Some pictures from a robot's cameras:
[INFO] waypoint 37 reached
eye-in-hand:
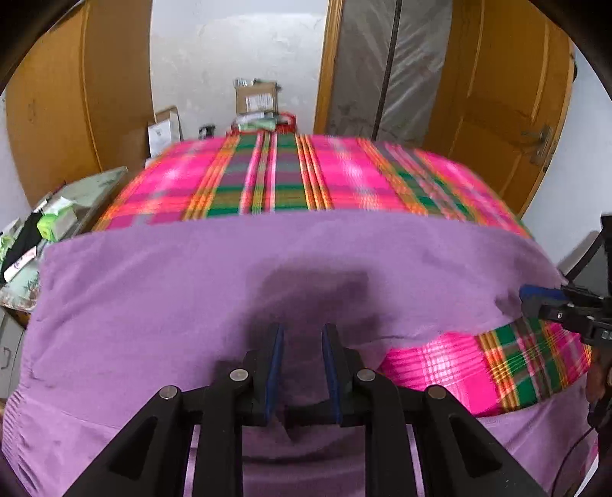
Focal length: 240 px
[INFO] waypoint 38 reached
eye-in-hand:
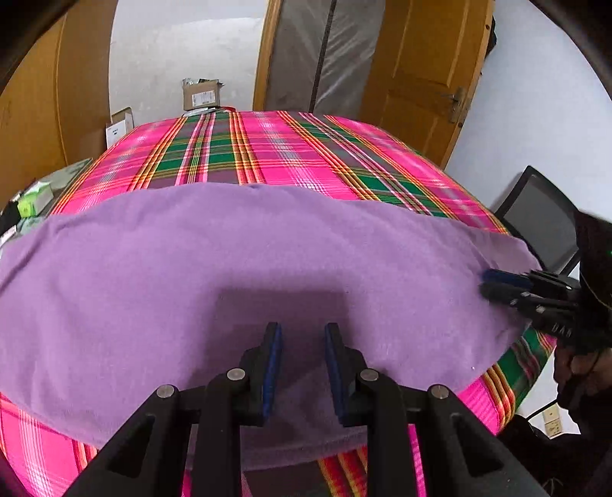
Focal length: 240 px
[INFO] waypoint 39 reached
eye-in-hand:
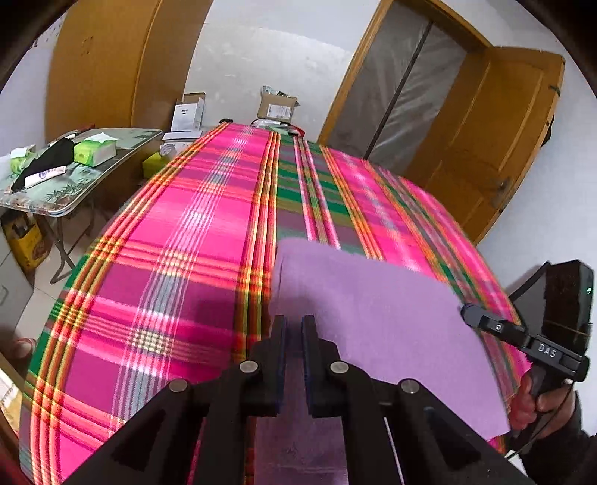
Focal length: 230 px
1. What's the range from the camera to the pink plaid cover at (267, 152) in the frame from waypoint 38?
32.3 cm
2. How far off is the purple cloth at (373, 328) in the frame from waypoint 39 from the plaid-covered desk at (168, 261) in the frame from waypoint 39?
17.2 cm
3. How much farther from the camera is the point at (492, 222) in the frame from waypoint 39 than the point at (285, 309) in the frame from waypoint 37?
63.1 cm
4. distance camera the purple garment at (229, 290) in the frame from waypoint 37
16.8 cm
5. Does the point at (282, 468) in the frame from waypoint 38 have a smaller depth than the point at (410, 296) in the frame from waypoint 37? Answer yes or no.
yes
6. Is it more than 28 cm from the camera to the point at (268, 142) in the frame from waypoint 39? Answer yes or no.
yes
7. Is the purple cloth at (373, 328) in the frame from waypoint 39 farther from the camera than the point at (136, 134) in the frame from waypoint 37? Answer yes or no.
no
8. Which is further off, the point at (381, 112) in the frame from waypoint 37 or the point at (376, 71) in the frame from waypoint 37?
the point at (381, 112) in the frame from waypoint 37
